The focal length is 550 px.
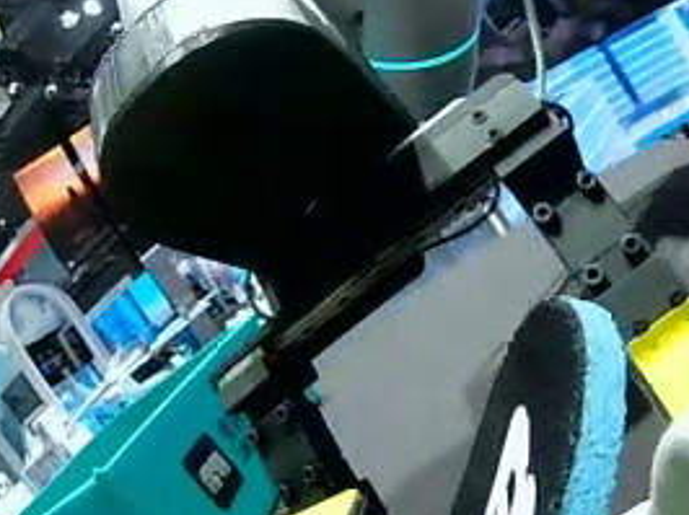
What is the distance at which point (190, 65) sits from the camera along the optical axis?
0.105 meters

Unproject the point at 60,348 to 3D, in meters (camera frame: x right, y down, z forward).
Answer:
(-3.141, 0.891, 5.359)

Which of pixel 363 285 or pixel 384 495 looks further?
pixel 384 495

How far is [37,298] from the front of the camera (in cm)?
530.5

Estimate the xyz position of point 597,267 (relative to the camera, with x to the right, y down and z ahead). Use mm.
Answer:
(60, 2, 121)

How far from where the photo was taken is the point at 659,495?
0.086 meters

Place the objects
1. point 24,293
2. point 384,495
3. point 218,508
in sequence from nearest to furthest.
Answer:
point 384,495 < point 218,508 < point 24,293

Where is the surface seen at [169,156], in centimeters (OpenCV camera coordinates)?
(-4.0, -2.3, 11.9)

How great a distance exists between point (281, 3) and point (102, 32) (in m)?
7.057

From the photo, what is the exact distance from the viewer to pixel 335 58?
120mm

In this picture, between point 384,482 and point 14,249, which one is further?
point 14,249

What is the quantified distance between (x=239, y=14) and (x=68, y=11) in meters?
6.662

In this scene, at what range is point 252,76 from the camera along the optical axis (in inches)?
4.47

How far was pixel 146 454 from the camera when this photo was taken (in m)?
0.383

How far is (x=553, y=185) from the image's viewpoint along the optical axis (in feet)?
0.437

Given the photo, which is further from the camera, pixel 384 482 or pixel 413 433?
pixel 413 433

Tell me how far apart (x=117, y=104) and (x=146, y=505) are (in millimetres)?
332

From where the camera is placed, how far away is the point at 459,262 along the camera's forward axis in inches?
34.85

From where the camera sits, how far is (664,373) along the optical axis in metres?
0.105

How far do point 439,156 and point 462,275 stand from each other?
0.669 metres

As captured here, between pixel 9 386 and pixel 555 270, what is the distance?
5.670 metres

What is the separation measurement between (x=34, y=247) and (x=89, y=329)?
1502 millimetres

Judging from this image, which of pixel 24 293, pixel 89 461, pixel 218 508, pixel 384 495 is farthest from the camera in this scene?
pixel 24 293
